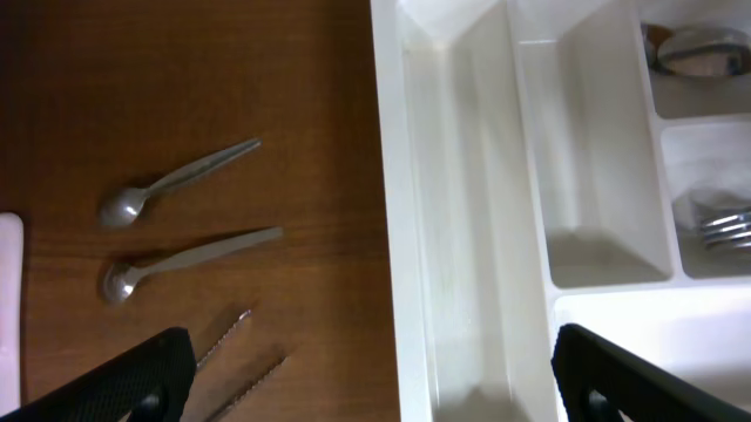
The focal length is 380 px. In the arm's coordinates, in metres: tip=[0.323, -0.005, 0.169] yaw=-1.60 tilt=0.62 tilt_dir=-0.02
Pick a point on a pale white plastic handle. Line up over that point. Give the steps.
Pale white plastic handle: at (12, 226)
Spot straight below the gripper: (375, 299)
Offset right in the picture ~ -0.261 m
Offset up in the picture ~ 0.048 m
Picture right, in the arm's axes = (cos(yaw), sin(yaw)) = (cos(-1.60), sin(-1.60)) = (-0.029, -1.000)
Picture up, in the arm's axes = (-sin(yaw), cos(yaw)) = (1.000, -0.029)
Move = offset right * picture right + offset up * picture up = -0.261 * (-0.029, -1.000) + 0.048 * (1.000, -0.029) = (0.056, 0.260) m
New position = tip + move = (0.323, -0.005) + (0.056, 0.260) = (0.379, 0.255) m
Length of the move = sqrt(0.056**2 + 0.260**2) = 0.266 m
Lined up before the move (within 0.02 m)? 0.266 >= 0.02, so no
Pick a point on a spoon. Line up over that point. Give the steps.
Spoon: at (119, 212)
Spot straight below the gripper: (375, 299)
Offset right in the picture ~ -0.186 m
Offset up in the picture ~ 0.060 m
Picture right, in the arm's axes = (cos(yaw), sin(yaw)) = (cos(-1.60), sin(-1.60)) = (-0.029, -1.000)
Picture up, in the arm's axes = (-sin(yaw), cos(yaw)) = (1.000, -0.029)
Move = offset right * picture right + offset up * picture up = -0.186 * (-0.029, -1.000) + 0.060 * (1.000, -0.029) = (0.065, 0.184) m
New position = tip + move = (0.323, -0.005) + (0.065, 0.184) = (0.388, 0.179) m
Length of the move = sqrt(0.065**2 + 0.184**2) = 0.195 m
Lined up before the move (within 0.02 m)? 0.195 >= 0.02, so no
